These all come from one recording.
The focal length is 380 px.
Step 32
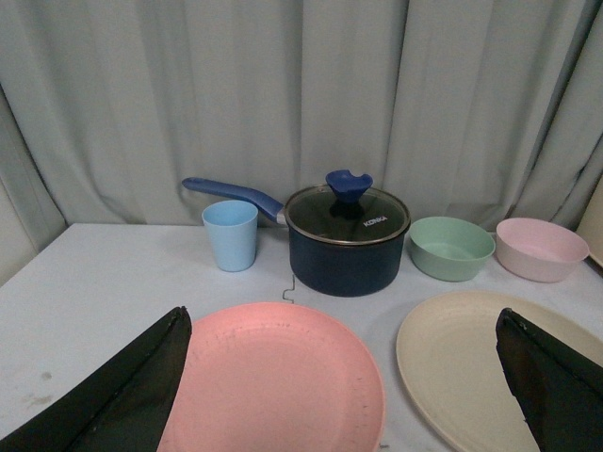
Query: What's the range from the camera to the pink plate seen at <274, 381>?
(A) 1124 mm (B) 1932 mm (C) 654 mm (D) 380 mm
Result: (D)
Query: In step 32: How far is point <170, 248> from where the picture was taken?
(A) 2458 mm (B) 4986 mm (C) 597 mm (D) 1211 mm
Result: (C)
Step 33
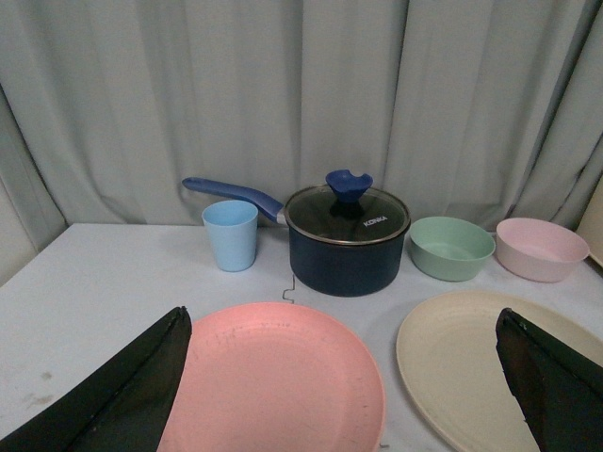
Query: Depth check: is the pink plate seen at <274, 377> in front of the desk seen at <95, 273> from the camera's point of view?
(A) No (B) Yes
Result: (B)
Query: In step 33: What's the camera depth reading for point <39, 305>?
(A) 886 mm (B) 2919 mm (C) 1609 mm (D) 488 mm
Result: (D)
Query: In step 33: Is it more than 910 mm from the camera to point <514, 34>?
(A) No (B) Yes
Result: (A)
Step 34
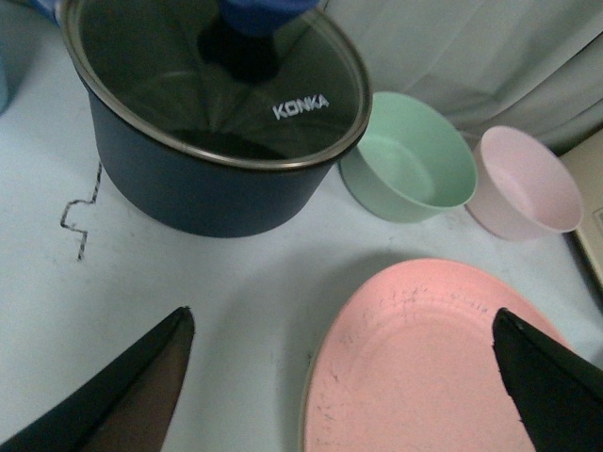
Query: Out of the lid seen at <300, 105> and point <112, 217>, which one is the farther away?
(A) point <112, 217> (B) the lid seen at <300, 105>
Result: (A)
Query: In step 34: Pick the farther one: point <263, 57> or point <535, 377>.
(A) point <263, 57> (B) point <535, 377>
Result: (A)
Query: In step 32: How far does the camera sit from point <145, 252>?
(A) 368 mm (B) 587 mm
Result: (B)
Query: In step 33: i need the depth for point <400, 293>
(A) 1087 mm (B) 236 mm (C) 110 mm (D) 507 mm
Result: (D)
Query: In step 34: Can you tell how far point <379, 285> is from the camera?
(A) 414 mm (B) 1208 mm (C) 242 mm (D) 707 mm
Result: (C)
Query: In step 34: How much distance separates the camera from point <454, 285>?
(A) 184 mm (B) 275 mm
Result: (B)
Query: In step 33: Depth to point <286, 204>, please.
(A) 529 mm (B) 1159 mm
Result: (A)
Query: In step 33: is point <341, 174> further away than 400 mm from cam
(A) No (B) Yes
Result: (B)
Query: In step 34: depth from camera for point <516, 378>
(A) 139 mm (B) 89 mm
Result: (B)
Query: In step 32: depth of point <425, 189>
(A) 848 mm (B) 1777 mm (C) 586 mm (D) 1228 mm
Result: (C)
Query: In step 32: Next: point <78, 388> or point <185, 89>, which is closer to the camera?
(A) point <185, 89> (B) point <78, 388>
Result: (B)
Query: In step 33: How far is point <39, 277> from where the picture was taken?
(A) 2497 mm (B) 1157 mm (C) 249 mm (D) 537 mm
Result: (D)
